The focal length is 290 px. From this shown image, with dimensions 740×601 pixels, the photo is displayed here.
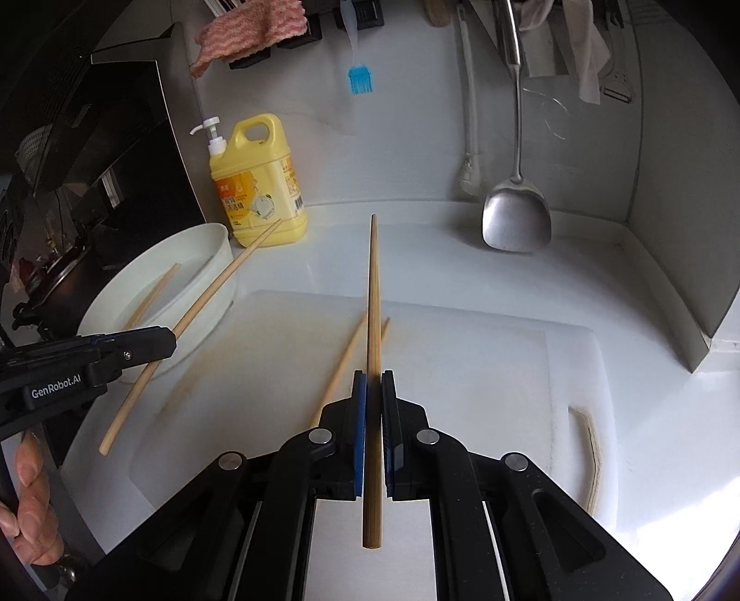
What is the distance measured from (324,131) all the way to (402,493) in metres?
0.466

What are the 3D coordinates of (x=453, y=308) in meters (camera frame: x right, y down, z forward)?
(0.082, -0.008, 0.283)

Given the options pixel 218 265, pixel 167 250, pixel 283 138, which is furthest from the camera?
pixel 167 250

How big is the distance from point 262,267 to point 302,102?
0.901 ft

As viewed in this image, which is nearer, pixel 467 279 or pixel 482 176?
pixel 467 279

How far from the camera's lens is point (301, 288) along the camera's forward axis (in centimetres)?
34.8

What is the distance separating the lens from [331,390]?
216 mm

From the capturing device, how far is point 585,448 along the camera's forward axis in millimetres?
145

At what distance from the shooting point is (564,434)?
0.513 feet

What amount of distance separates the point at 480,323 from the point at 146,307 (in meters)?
0.464

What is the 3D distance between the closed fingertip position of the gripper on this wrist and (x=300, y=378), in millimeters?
119

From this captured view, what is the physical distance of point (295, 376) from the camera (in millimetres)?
233

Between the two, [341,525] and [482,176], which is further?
[482,176]

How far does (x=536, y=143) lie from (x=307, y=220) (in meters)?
0.386

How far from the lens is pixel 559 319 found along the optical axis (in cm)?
24.8

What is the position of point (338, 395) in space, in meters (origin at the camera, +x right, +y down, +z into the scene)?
(-0.026, 0.062, 0.213)

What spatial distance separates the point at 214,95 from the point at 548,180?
59.0 centimetres

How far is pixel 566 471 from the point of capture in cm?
13.7

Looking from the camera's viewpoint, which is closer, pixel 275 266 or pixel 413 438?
pixel 413 438

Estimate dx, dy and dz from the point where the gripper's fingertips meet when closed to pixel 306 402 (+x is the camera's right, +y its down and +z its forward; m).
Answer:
(-0.053, 0.032, 0.083)

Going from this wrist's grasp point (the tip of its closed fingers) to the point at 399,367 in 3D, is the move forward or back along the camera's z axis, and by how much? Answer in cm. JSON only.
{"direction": "forward", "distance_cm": 9.5}

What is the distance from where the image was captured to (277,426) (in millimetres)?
199

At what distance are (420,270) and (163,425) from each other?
33.4 centimetres

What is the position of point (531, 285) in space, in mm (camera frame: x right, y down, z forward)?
(183, -34, 290)

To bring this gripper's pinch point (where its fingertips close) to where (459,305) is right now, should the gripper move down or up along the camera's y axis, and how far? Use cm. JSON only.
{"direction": "up", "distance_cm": 4.7}

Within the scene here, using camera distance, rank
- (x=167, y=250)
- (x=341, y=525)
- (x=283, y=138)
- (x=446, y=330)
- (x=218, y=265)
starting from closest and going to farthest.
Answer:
(x=341, y=525) → (x=446, y=330) → (x=218, y=265) → (x=283, y=138) → (x=167, y=250)

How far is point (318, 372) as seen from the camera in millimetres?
232
